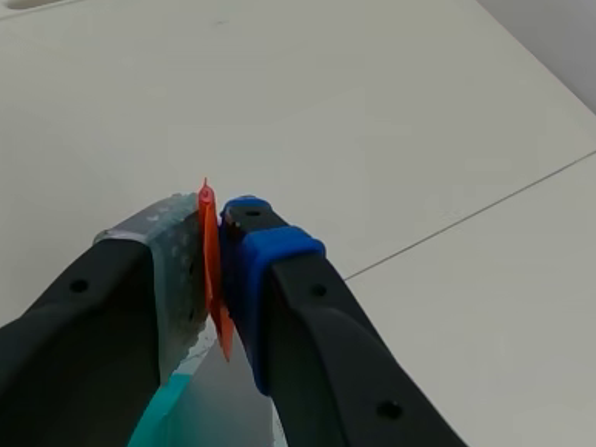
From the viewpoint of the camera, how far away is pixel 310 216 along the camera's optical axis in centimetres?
33.3

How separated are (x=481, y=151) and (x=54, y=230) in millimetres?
255

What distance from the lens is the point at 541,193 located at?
0.370 meters

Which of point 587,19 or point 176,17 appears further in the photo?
point 587,19

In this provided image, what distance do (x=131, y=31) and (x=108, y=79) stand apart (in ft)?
0.145

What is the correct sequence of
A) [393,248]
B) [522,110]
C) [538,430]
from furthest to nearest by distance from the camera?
[522,110] → [393,248] → [538,430]

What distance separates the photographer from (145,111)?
351 mm

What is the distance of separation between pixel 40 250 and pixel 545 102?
33.4cm

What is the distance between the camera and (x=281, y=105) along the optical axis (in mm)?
372

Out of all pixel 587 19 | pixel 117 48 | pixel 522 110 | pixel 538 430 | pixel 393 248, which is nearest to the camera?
pixel 538 430

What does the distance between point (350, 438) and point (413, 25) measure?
41.2 cm

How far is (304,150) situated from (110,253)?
0.265m

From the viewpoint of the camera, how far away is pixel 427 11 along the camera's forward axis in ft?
1.456

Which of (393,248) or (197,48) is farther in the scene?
(197,48)

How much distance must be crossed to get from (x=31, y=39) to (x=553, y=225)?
335 mm

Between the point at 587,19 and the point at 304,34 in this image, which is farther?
the point at 587,19

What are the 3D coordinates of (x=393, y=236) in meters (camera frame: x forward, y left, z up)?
(0.335, -0.052, -0.007)

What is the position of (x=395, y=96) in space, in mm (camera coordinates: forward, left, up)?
(392, -63, 83)

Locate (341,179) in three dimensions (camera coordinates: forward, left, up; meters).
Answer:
(0.350, -0.025, 0.026)

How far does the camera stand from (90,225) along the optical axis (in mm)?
307

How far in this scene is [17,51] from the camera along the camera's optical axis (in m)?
0.355

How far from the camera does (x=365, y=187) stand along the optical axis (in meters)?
0.350

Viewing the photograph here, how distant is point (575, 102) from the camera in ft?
1.375
